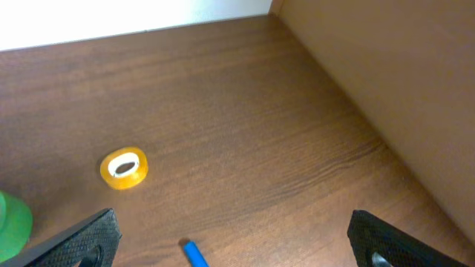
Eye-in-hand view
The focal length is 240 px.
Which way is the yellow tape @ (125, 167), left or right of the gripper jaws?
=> I'd say left.
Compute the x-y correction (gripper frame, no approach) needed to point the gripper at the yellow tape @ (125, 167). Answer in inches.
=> You'd move 6.2 inches left and 4.4 inches down.
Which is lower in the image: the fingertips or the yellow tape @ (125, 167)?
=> The fingertips are lower in the image.
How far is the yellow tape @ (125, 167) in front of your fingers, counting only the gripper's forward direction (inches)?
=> Looks like 8.4 inches.
